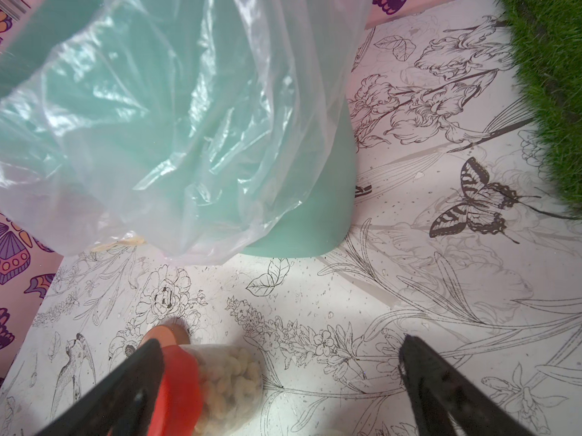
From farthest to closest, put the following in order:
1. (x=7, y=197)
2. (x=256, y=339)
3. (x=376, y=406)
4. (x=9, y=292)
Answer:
1. (x=9, y=292)
2. (x=256, y=339)
3. (x=376, y=406)
4. (x=7, y=197)

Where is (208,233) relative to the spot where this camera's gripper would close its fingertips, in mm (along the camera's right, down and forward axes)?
(-42, -41, 38)

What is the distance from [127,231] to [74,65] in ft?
0.344

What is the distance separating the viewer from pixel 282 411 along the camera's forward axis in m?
0.248

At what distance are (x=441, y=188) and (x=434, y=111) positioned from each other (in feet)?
0.320

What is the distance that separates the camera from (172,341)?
0.309m

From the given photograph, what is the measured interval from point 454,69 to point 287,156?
0.324 metres

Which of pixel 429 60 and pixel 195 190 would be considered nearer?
pixel 195 190

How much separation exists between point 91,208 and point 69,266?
536mm

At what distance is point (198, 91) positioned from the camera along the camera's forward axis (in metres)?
0.080

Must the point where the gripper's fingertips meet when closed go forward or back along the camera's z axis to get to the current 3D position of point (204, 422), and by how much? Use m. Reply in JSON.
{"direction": "forward", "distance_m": 0.087}

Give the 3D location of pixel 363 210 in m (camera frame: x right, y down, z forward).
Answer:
(0.084, -0.009, 0.291)

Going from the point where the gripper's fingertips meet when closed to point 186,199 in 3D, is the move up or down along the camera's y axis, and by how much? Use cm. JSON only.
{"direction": "up", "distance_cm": 5.7}

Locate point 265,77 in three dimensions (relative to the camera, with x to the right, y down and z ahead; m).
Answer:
(-0.009, -0.044, 0.081)

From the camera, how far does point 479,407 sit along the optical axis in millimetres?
65

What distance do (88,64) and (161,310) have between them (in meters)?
0.366

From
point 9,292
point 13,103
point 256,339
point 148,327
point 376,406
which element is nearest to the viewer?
point 13,103

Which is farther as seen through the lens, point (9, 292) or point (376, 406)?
point (9, 292)

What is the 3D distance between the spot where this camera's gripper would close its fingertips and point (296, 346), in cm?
18.7

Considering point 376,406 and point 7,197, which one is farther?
point 376,406

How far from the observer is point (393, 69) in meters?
0.349

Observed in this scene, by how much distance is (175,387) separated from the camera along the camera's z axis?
16.8 cm

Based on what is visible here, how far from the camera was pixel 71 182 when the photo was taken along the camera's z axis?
11.0 centimetres

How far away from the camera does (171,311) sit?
0.352 m

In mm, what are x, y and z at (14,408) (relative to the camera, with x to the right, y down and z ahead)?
(-485, 312, 414)

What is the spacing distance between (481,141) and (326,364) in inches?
10.60

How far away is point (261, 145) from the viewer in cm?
9.7
